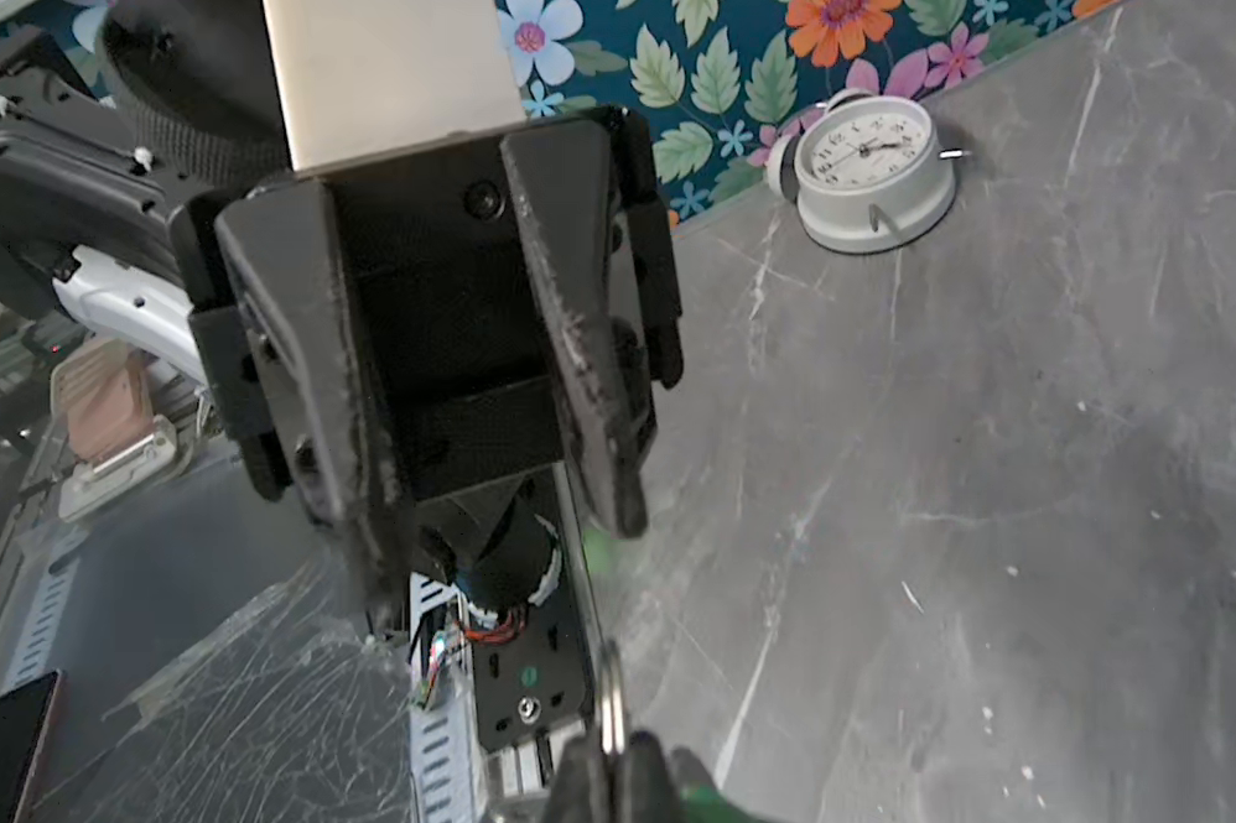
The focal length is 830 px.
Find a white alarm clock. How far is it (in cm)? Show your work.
Position in the image: (868, 166)
Edge pixels: (822, 115), (918, 235)
Span in pixels = √((918 − 822)² + (235 − 115)²) = 154 px
Physical span ≈ 11.8 cm
Depth = focal length × physical span / span in pixels = 830 × 11.8 / 154 = 63.6 cm
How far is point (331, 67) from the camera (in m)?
0.170
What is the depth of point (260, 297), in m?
0.132
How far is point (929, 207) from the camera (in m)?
0.602
